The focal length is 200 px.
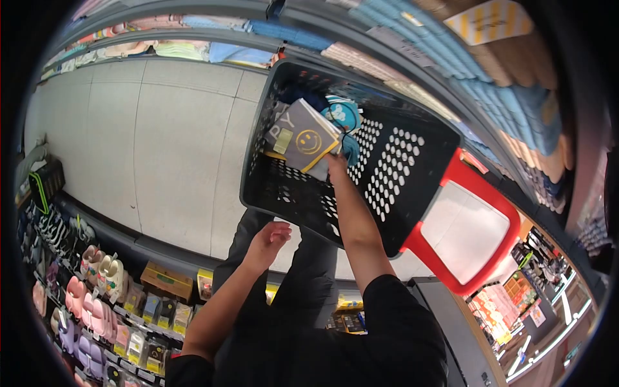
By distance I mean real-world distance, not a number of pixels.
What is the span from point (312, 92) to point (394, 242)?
58.6 centimetres

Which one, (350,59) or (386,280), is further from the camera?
(350,59)

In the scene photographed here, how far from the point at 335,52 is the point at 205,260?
5.265 feet

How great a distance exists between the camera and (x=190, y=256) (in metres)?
1.32

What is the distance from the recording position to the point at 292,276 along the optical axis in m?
0.58

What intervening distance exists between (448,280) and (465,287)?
0.04 metres

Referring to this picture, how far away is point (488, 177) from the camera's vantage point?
0.93m

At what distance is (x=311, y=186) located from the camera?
758mm

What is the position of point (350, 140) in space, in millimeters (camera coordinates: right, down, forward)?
(129, -227, 752)

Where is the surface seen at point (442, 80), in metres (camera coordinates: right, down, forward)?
(0.200, -0.187, 0.228)

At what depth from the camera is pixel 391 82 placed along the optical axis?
43.0cm

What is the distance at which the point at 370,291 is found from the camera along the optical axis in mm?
298

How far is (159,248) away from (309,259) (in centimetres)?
142.8

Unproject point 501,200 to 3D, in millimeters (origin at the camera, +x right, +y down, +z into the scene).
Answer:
(345, 4, 250)

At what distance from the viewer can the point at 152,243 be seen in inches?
46.76

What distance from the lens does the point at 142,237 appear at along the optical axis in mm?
1140

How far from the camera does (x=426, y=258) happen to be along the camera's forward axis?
418 mm

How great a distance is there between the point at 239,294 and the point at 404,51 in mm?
493

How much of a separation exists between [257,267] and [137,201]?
1.34m
